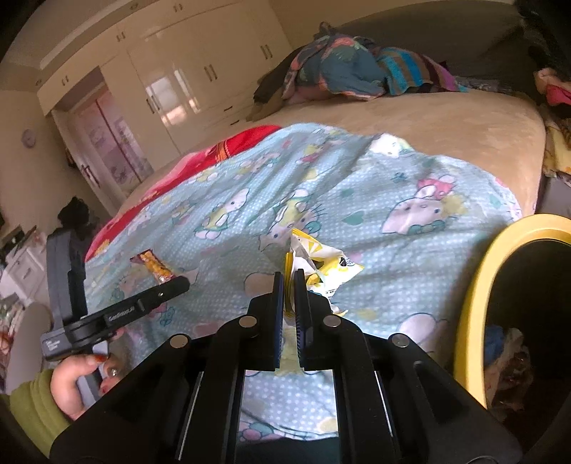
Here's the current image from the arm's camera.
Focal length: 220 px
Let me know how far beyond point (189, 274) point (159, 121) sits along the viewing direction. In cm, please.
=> 180
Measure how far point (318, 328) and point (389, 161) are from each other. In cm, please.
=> 29
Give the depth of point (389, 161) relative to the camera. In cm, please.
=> 29
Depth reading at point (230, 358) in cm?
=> 6
